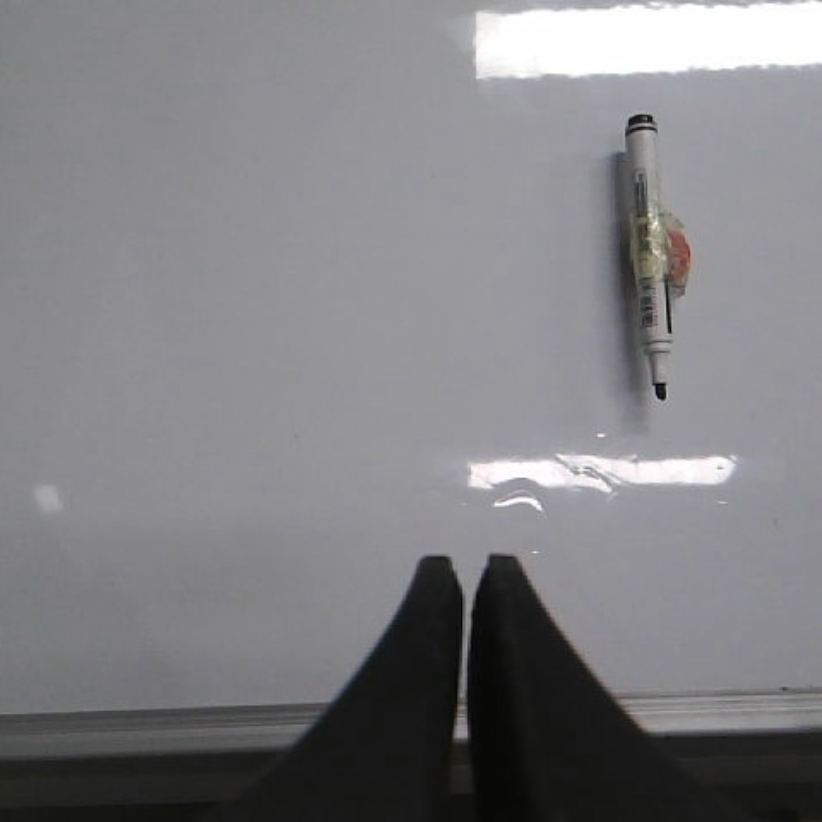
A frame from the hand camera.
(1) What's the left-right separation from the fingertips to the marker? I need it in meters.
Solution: The side offset from the fingertips to the marker works out to 0.088 meters to the right.
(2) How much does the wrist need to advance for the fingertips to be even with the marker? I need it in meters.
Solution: The approach-axis offset between the TCP and the marker is 0.295 meters.
